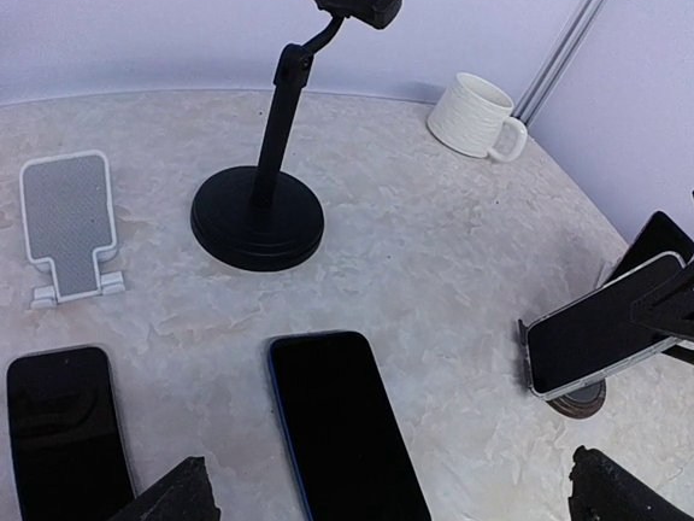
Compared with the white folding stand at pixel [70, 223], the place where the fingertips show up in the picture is lower.
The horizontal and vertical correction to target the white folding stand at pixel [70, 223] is 0.207 m to the left and 0.017 m up.
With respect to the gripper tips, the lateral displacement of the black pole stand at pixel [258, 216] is 0.100 m to the left.
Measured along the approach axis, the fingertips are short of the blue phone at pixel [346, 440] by 0.111 m.
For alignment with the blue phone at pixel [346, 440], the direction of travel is left.
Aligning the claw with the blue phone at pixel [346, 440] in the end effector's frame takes 0.025 m to the left and 0.111 m down.
